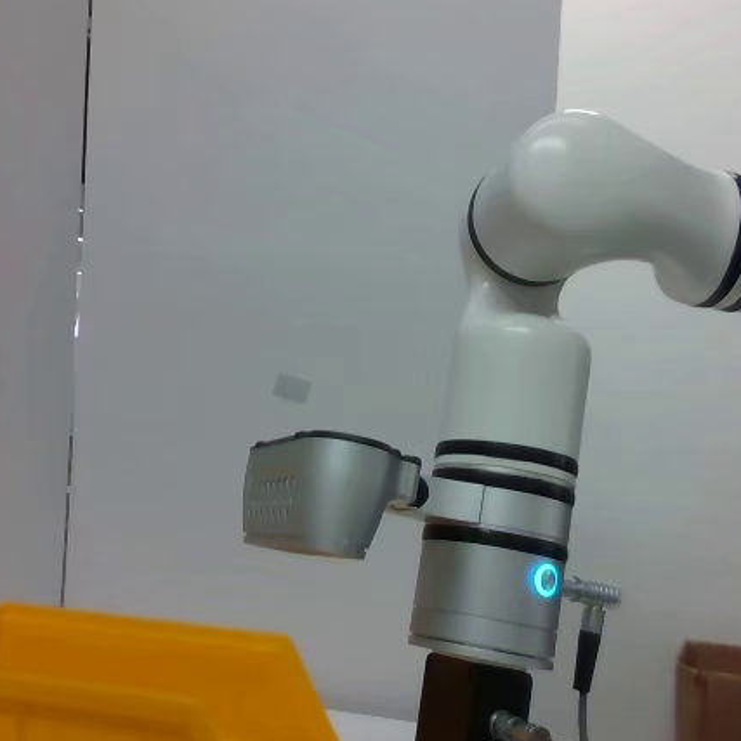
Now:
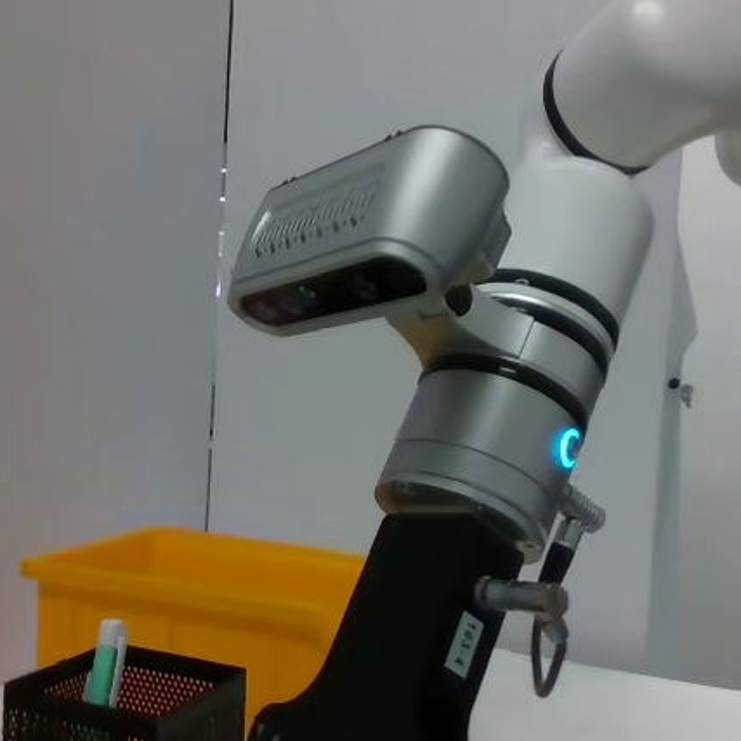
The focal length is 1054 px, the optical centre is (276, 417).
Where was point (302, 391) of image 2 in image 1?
[167, 444]
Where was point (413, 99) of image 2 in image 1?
[282, 142]
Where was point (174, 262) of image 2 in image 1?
[27, 306]
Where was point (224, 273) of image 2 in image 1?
[83, 318]
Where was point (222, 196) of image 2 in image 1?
[80, 236]
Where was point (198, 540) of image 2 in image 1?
[53, 617]
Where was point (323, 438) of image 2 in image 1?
[190, 493]
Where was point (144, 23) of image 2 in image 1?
out of view
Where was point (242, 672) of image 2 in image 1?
out of view
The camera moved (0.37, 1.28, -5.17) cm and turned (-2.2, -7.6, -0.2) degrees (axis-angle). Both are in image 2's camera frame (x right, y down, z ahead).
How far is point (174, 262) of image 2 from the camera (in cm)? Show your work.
In image 1: (27, 306)
Lens distortion: small
Corrected for the turn = (27, 306) rotated by (2.2, 7.6, 0.2) degrees = (171, 267)
Parallax in y = 267 - 262 = 5 px, too small to triangulate
Depth by eye ≈ 92.5 cm
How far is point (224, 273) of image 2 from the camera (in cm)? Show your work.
In image 1: (83, 318)
Lens distortion: small
Corrected for the turn = (83, 318) rotated by (2.2, 7.6, 0.2) degrees = (225, 278)
Parallax in y = 278 - 273 = 5 px, too small to triangulate
Depth by eye ≈ 99.1 cm
